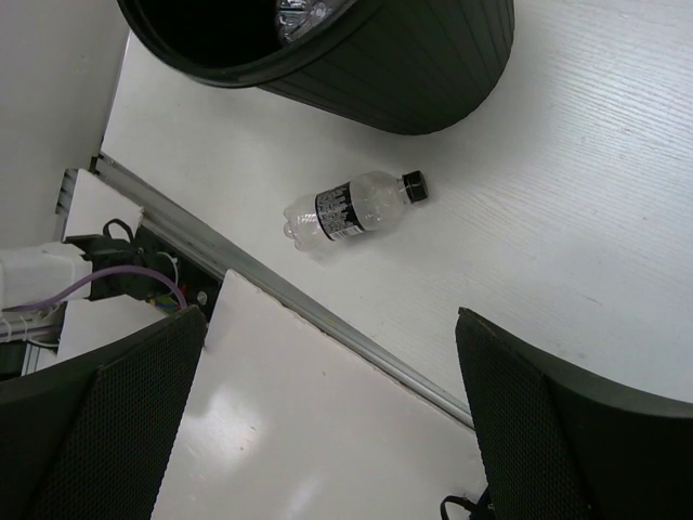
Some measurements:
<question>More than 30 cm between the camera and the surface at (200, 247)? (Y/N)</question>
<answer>Y</answer>
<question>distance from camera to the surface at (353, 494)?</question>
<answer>50.5 cm</answer>
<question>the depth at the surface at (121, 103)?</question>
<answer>69.4 cm</answer>
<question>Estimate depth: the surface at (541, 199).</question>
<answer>39.4 cm</answer>
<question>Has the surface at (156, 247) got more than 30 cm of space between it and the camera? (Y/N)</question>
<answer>Y</answer>
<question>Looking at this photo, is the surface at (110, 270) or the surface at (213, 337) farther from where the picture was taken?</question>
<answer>the surface at (213, 337)</answer>
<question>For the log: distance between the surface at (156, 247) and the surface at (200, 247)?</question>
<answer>8.8 cm</answer>
